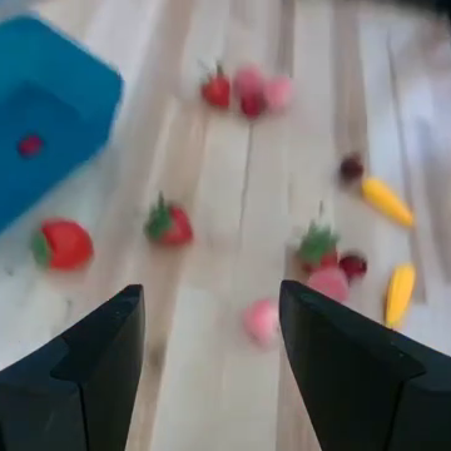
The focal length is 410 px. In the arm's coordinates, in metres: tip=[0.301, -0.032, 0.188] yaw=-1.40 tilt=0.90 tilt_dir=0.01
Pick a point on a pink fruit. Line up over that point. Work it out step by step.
Pink fruit: at (328, 279)
Spot straight below the gripper: (133, 402)
Error right in the picture ≈ 0.152 m
Error up in the picture ≈ 0.091 m
Picture right, in the arm's axes = (cos(yaw), sin(yaw)) = (cos(-1.40), sin(-1.40)) = (0.170, -0.985)
Picture up, in the arm's axes = (-sin(yaw), cos(yaw)) = (0.985, 0.170)
Move = error right × picture right + error up × picture up = 0.152 × (0.170, -0.985) + 0.091 × (0.985, 0.170) = (0.115, -0.134) m
Target = tip + move = (0.301, -0.032) + (0.115, -0.134) = (0.416, -0.166) m
Distance to move = √(0.115² + (-0.134)²) = 0.177 m
Lined up already (within 0.02 m)? 0.177 ≥ 0.02, so no
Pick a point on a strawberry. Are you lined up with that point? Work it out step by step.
Strawberry: at (167, 227)
Spot straight below the gripper: (133, 402)
Error right in the picture ≈ 0.019 m
Error up in the picture ≈ 0.126 m
Picture right, in the arm's axes = (cos(yaw), sin(yaw)) = (cos(-1.40), sin(-1.40)) = (0.170, -0.985)
Picture up, in the arm's axes = (-sin(yaw), cos(yaw)) = (0.985, 0.170)
Move = error right × picture right + error up × picture up = 0.019 × (0.170, -0.985) + 0.126 × (0.985, 0.170) = (0.127, 0.003) m
Target = tip + move = (0.301, -0.032) + (0.127, 0.003) = (0.428, -0.029) m
Distance to move = √(0.127² + 0.003²) = 0.127 m
Lined up (within 0.02 m)? 0.127 ≥ 0.02, so no
